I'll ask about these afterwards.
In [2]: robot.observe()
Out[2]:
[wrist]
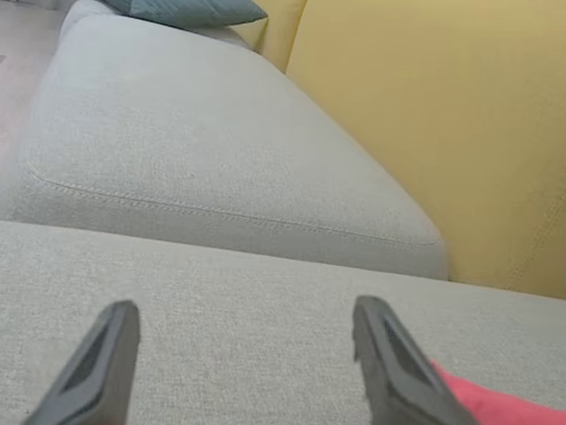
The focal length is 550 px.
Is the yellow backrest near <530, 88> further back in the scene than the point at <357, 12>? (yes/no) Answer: no
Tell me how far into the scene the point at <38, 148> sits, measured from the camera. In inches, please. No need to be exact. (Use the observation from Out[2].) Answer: 23 inches
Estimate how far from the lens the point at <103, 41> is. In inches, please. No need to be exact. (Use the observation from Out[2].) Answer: 43 inches
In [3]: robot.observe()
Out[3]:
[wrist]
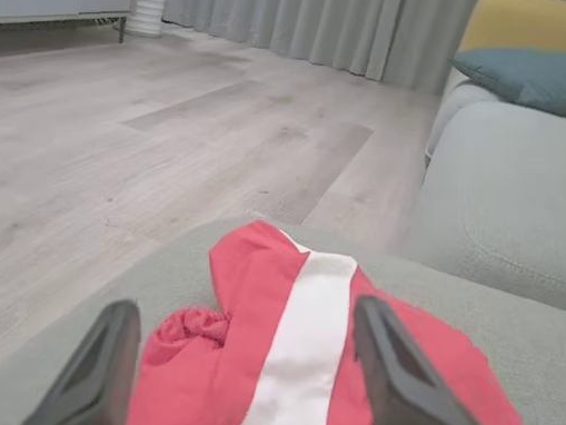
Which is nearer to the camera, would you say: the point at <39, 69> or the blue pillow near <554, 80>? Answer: the blue pillow near <554, 80>
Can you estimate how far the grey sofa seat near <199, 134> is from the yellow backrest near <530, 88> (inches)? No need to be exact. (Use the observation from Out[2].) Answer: 16 inches
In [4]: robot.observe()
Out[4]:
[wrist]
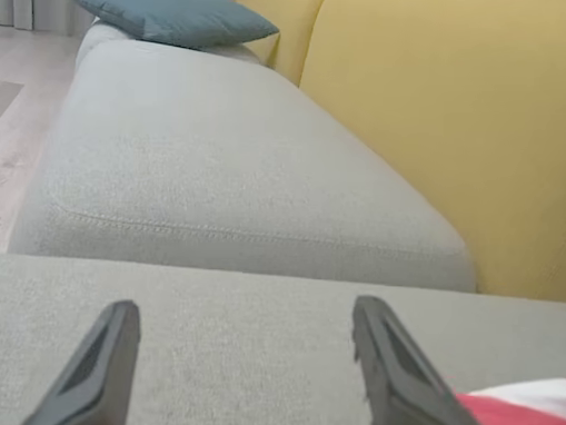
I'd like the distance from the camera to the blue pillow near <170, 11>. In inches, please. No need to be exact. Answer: 63 inches
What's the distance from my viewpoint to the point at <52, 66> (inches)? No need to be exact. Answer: 102 inches
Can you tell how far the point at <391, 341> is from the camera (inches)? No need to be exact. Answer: 4 inches
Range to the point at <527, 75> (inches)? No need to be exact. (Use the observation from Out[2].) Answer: 28 inches
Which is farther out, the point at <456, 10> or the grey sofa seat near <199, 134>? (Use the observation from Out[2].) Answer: the point at <456, 10>
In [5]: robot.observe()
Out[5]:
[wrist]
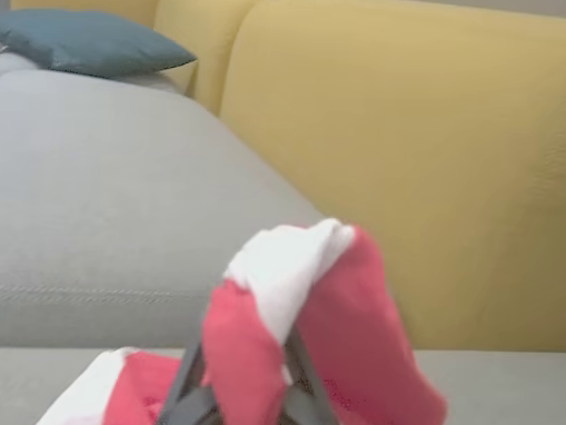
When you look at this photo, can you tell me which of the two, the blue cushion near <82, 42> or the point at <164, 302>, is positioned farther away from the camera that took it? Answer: the blue cushion near <82, 42>
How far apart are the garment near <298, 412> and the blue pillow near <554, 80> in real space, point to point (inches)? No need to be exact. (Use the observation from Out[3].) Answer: 65 inches
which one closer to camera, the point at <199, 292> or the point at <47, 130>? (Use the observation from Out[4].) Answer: the point at <199, 292>
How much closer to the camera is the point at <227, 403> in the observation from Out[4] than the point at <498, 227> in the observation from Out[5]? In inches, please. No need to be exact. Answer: 13 inches
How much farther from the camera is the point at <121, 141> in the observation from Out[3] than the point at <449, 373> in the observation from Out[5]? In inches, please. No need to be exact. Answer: 48 inches
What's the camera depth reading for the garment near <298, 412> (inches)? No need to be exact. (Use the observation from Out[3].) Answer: 10 inches
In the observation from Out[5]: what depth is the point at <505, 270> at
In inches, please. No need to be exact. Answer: 24 inches
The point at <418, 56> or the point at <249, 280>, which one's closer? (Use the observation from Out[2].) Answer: the point at <249, 280>
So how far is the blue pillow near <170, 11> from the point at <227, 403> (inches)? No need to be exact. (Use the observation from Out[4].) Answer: 60 inches
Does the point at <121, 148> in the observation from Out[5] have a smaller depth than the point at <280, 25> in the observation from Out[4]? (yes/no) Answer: yes
